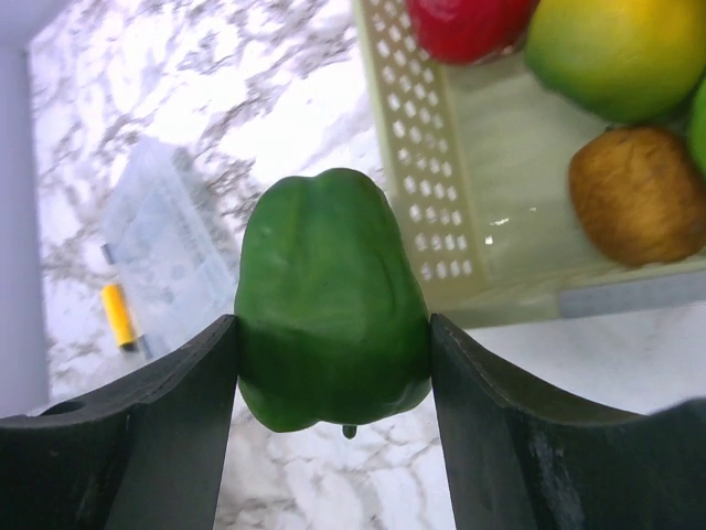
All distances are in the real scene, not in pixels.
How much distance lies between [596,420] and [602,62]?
0.160m

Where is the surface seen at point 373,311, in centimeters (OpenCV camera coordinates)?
(0.5, 1.3, 13.0)

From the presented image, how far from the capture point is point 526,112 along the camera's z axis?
249mm

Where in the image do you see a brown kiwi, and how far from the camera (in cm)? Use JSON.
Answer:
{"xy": [639, 193], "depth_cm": 18.2}

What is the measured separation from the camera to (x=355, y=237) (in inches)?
5.30

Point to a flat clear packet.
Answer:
[167, 248]

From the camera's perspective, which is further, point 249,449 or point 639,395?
point 249,449

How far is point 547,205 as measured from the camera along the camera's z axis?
244 millimetres

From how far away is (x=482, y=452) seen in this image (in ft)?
0.275

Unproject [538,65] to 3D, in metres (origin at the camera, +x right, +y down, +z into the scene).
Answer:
(0.081, -0.089, 0.190)

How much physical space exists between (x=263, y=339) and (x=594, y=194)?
160mm

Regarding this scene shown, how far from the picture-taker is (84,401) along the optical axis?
7.8 centimetres

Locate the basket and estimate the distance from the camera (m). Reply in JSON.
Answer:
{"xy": [425, 188], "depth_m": 0.221}

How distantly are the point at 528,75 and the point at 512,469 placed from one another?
240mm

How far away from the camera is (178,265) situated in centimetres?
45.2

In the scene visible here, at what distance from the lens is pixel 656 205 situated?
0.178m

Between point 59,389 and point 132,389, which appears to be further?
point 59,389

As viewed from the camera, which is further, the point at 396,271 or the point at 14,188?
the point at 14,188

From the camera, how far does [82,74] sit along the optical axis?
579 millimetres

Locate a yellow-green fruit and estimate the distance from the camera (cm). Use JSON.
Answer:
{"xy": [618, 56], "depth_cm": 16.4}

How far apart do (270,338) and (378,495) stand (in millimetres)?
242

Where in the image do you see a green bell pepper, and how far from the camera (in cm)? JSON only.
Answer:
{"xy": [332, 299], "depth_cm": 13.1}
